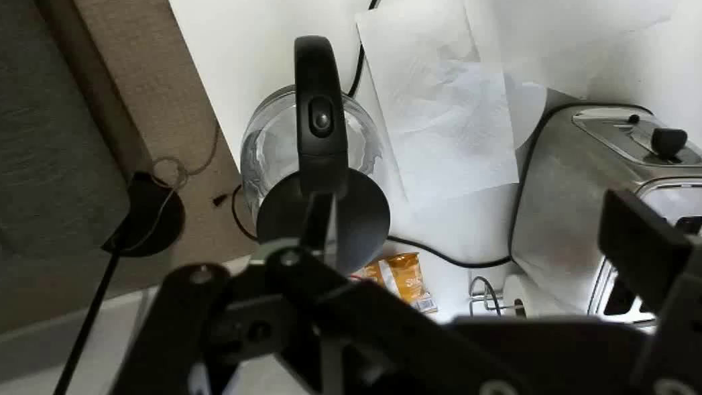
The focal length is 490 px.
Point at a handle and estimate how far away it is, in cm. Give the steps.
Pixel: (322, 139)
Endpoints: (296, 117), (343, 116)
Apparent size = √((343 − 296)² + (117 − 116)²) = 47 px
Actual size ≈ 3.7 cm
Distance from the camera = focal length × actual size / apparent size = 490 × 3.7 / 47 = 38.6 cm
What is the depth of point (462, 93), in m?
0.594
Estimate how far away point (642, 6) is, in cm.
59.5
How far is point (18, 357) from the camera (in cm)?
140.3
